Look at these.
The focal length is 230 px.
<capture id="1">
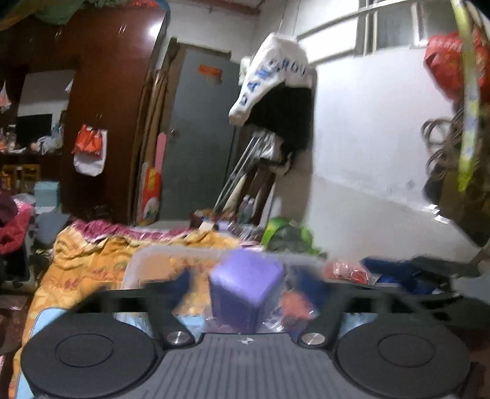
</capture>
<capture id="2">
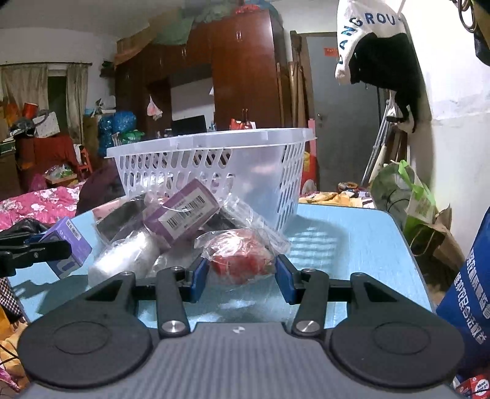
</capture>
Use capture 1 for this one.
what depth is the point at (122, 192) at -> 2.05 meters
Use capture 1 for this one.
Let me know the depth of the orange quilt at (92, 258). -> 0.80 meters
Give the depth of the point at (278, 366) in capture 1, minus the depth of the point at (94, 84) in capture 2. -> -2.95 meters
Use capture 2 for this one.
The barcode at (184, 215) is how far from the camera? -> 0.19 meters
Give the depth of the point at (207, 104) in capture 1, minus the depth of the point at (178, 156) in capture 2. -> 2.12 meters
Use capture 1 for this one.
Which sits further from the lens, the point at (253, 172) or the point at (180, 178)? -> the point at (180, 178)
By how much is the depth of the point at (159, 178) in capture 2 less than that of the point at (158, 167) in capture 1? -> 2.15 meters
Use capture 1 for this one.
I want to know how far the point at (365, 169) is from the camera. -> 0.88 meters
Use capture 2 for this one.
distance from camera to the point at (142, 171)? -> 0.28 meters
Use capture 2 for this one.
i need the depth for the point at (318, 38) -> 2.07 meters
